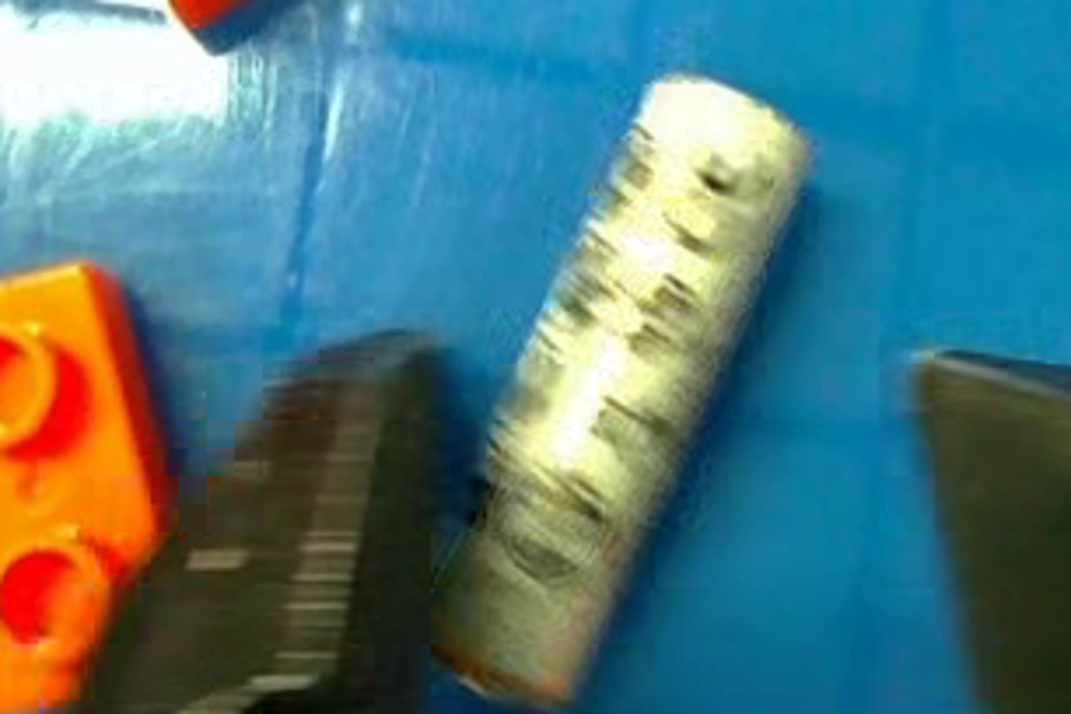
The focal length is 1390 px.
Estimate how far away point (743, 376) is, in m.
0.117
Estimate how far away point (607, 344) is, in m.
0.102
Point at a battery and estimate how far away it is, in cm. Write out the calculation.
Position in the image: (624, 355)
Edge pixels: (477, 688), (742, 97)
Span in the image = √((742 - 477)² + (688 - 97)²) = 648 px
Physical span ≈ 4.8 cm
Distance from the camera = focal length × physical span / span in the image = 1390 × 4.8 / 648 = 10.3 cm
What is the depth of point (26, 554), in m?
0.098
